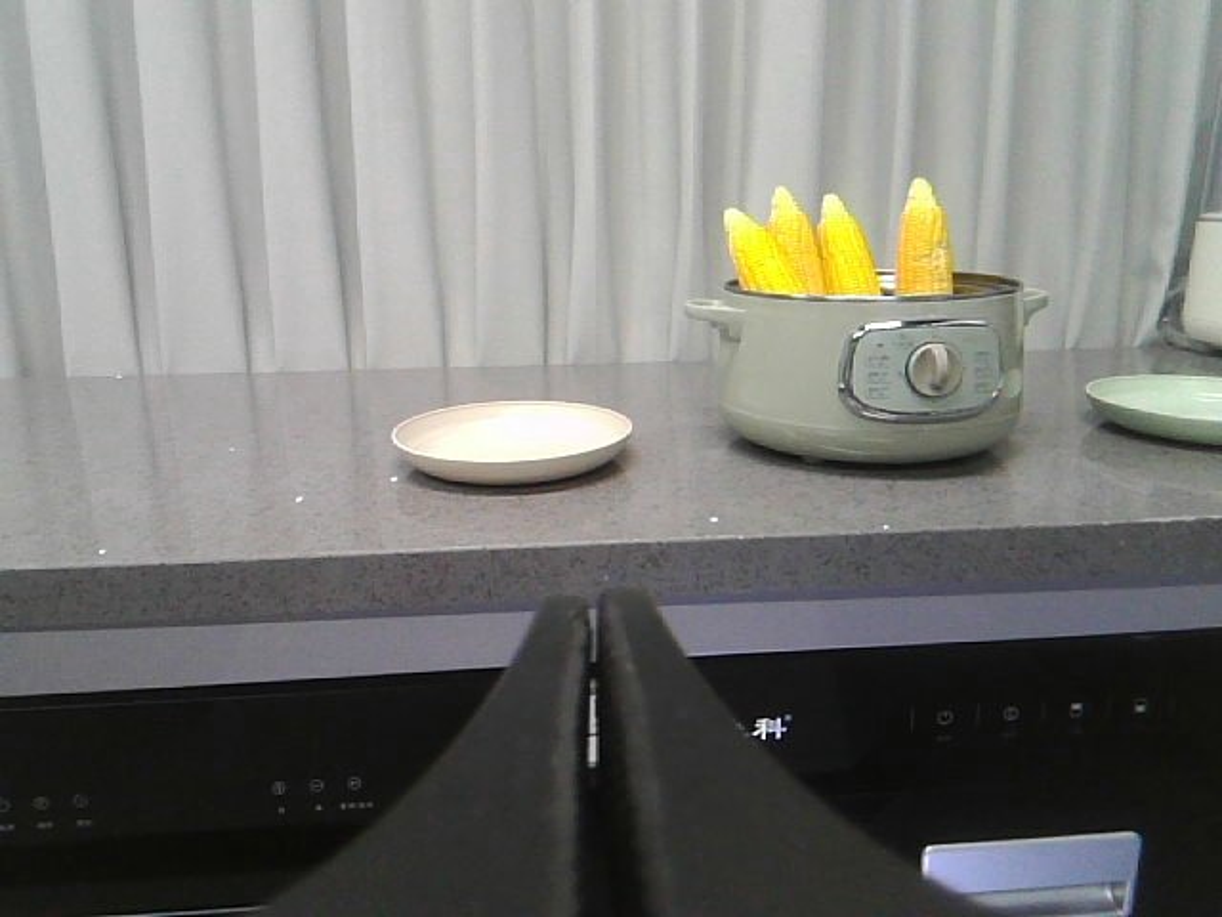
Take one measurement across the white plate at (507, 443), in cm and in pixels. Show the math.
Actual size: about 18.4 cm
Opposite edges: (396, 443), (625, 443)
Size in the image = 625 - 396 = 229 px
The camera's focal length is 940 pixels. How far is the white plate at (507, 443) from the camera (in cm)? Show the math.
Depth = focal length * actual size / size in the image = 940 * 18.4 / 229 = 75.5 cm
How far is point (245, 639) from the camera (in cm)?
59.2
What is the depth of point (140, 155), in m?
1.122
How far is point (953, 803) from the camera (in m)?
0.663
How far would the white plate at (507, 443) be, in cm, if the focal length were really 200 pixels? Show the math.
Depth = focal length * actual size / size in the image = 200 * 18.4 / 229 = 16.1 cm
